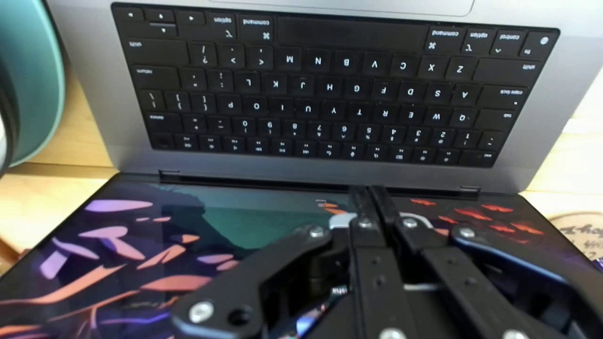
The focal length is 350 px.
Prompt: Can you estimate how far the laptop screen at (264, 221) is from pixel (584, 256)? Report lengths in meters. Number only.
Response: 0.221

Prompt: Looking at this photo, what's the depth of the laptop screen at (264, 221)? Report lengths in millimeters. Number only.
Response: 250

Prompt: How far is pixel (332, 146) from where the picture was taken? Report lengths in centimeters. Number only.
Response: 27.4

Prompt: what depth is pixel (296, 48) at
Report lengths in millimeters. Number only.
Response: 225

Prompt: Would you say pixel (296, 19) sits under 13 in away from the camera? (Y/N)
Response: Y

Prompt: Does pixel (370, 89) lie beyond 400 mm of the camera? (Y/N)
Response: N

